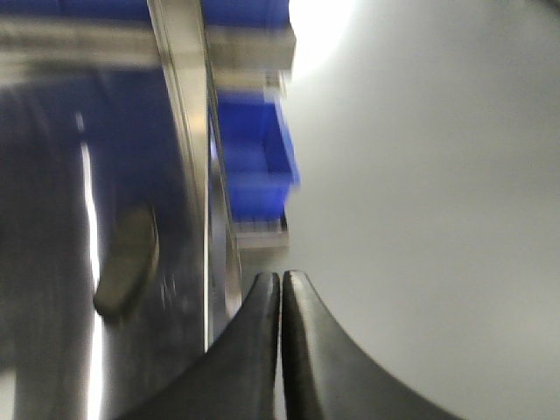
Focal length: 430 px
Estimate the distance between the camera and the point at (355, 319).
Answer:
1.29 metres
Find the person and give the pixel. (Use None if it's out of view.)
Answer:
None
